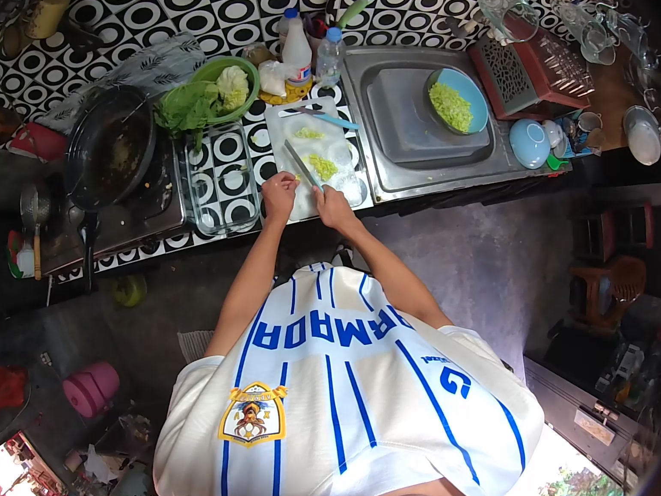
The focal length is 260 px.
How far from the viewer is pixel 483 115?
614 mm

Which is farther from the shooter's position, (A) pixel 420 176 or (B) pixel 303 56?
(A) pixel 420 176

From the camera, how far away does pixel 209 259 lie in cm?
147.9

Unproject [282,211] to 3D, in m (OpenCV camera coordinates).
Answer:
(-0.106, -0.082, 0.580)

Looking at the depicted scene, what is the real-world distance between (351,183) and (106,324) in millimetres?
2001

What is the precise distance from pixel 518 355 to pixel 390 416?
249.2cm

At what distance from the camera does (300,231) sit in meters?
1.53

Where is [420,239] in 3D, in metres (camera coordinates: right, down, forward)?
(0.568, -0.050, 1.596)

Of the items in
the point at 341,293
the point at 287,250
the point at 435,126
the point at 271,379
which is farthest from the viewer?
the point at 287,250

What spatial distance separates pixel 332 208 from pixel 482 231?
155.4 centimetres

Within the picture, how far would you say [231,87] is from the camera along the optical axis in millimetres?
566

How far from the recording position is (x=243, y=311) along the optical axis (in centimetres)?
39.3

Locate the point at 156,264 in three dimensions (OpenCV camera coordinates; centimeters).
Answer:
(-103.1, 10.2, 131.9)

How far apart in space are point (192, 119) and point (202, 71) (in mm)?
193

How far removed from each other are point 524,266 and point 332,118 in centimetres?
209.7

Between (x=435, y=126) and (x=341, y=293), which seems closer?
(x=341, y=293)

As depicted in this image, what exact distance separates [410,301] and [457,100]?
59.4cm

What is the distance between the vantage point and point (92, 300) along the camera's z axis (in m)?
1.35

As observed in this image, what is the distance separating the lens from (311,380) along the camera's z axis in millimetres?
237

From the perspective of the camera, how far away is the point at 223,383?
0.783 ft

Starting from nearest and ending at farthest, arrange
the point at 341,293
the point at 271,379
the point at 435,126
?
the point at 271,379 < the point at 341,293 < the point at 435,126

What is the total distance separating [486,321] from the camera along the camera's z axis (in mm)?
1690

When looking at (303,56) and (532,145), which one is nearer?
(303,56)
